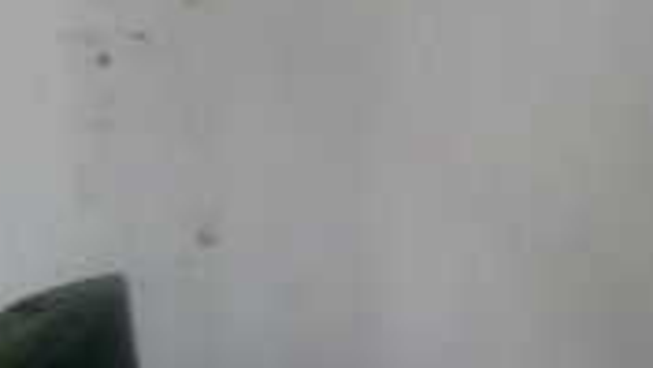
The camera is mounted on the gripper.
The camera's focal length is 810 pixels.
The distance between the lens and point 614,180 is 12.0 inches.
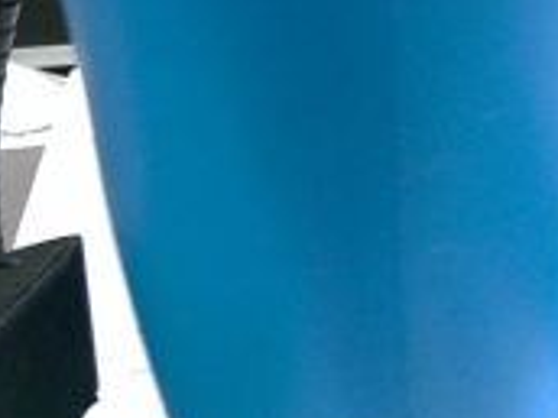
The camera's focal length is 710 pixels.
The distance between the lens and point 63,186 is 14.4 inches.
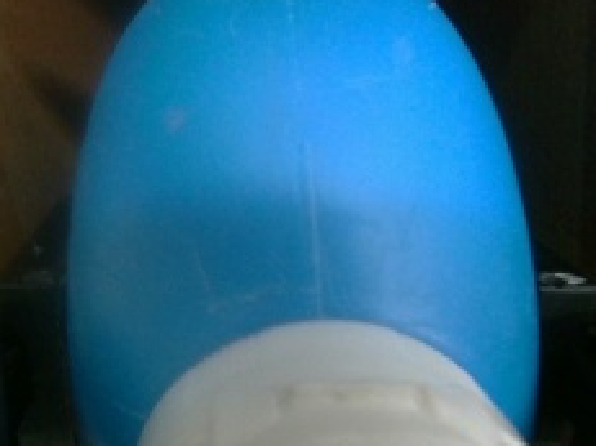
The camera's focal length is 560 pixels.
The distance between the lens and point 347,261 is 2.7 inches.
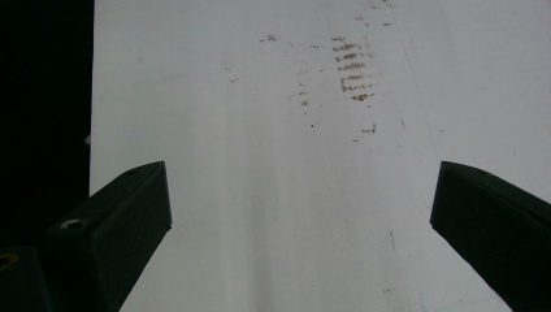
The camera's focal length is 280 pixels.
The distance between the lens and point 163,118 is 9.6 inches.
